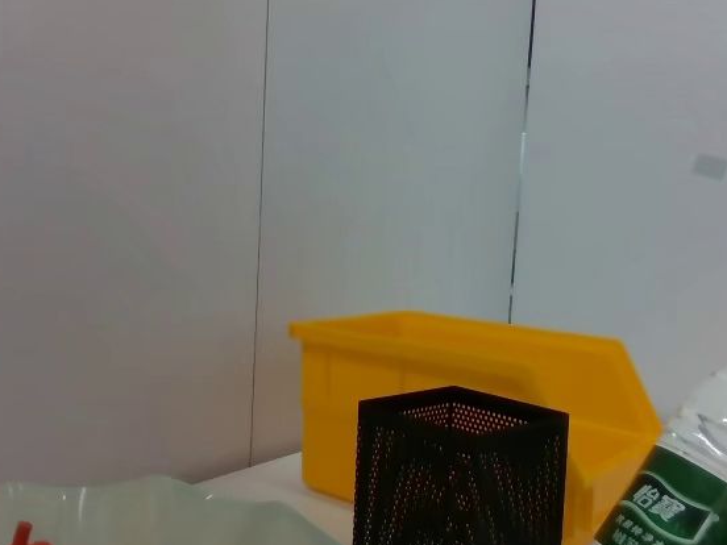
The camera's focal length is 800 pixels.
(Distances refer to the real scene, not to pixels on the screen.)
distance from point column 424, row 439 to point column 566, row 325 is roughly 57.2 cm
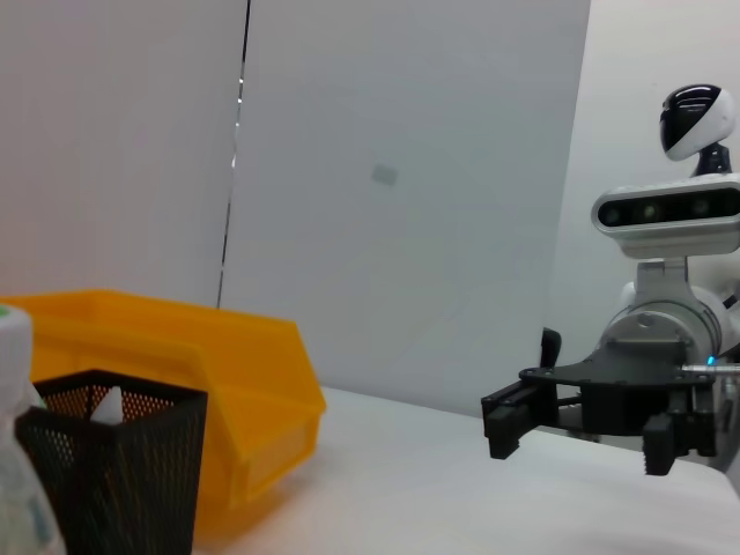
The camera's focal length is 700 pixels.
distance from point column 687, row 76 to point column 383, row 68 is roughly 185.7 cm
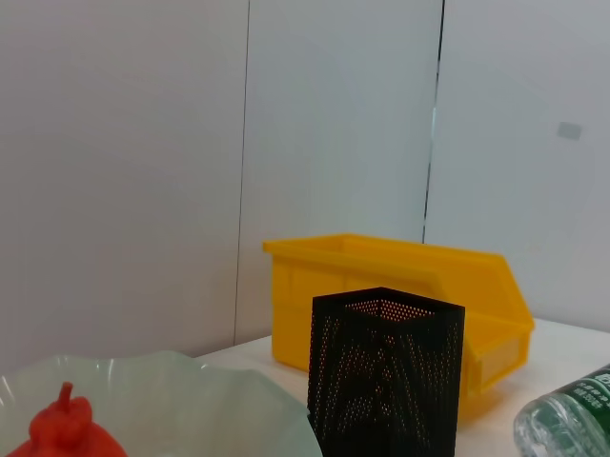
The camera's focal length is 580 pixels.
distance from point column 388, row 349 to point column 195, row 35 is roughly 36.0 cm
